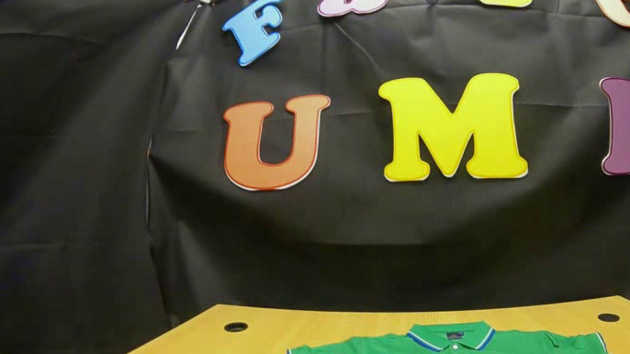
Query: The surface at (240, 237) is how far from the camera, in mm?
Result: It's 736 mm away.
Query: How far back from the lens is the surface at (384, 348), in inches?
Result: Around 15.3 in.
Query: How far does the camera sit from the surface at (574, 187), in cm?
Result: Its depth is about 47.4 cm.
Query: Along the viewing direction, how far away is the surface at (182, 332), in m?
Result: It's 0.476 m away.
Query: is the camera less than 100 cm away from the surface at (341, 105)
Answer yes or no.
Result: Yes
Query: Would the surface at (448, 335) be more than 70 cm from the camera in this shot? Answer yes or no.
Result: No
